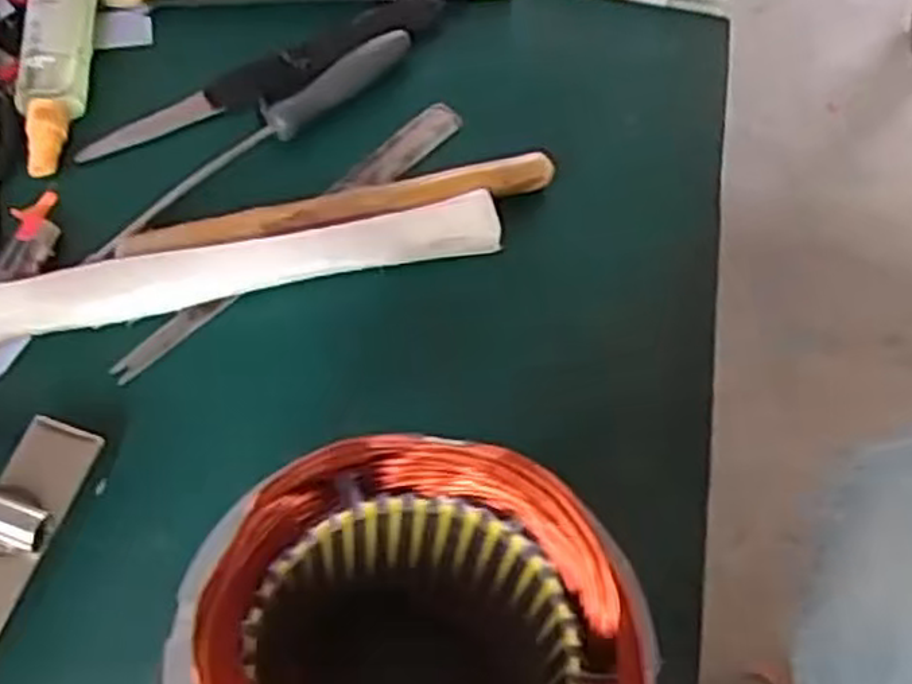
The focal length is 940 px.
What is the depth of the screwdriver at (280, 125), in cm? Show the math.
Edges: (85, 261), (410, 34)
Physical size across the view ≈ 23.7 cm
Apparent size = √((410 - 85)² + (261 - 34)²) = 396 px
Distance = focal length × physical size / apparent size = 940 × 23.7 / 396 = 56.3 cm
